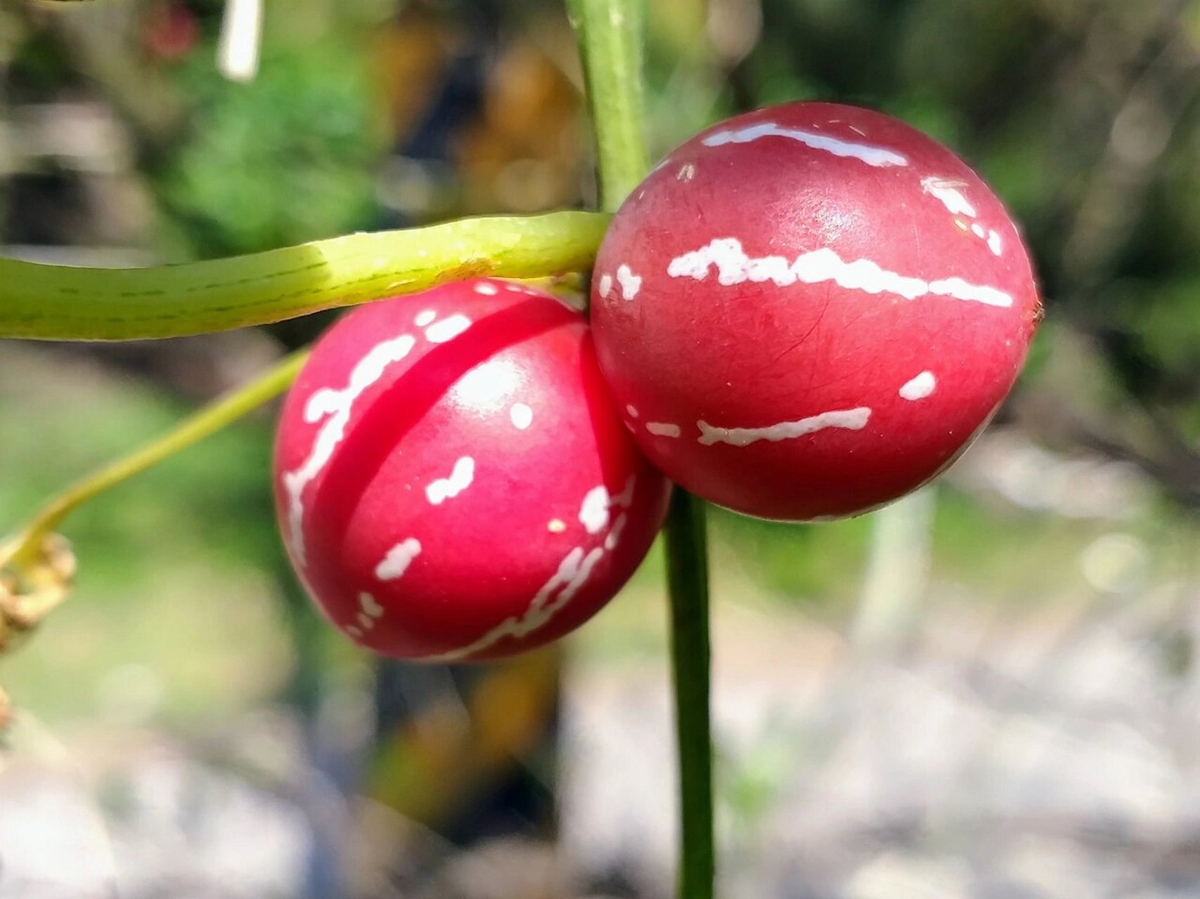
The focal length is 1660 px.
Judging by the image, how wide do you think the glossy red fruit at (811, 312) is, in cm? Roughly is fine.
2 cm or so.
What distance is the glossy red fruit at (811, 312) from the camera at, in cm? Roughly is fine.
It's about 7 cm away.
